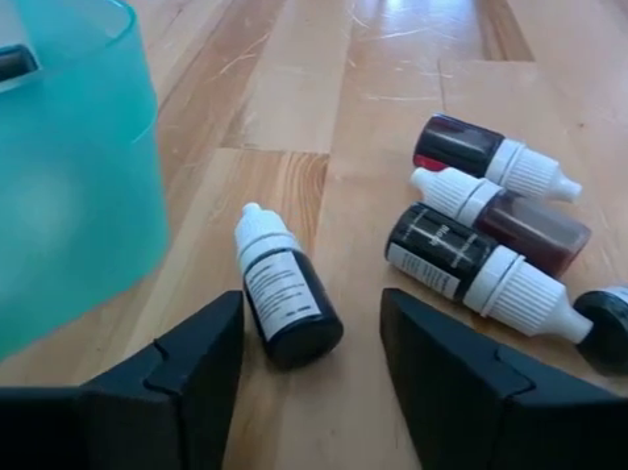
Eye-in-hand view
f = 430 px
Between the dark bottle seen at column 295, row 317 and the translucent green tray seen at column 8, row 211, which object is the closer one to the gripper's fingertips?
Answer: the dark bottle
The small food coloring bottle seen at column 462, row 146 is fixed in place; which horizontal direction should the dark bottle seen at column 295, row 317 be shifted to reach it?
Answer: right
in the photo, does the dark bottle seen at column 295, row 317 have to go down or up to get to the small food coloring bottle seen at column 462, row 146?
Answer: up
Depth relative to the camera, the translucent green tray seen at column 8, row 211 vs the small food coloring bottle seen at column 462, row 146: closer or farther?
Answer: closer
